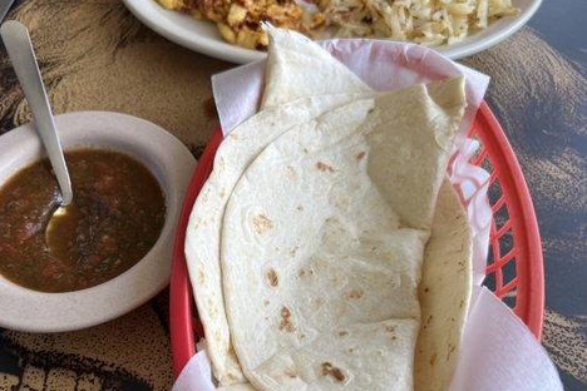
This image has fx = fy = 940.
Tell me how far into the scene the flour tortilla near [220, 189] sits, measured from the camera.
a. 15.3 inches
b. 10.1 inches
a.
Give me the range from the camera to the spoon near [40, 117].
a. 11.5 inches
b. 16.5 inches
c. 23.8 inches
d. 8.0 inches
b.
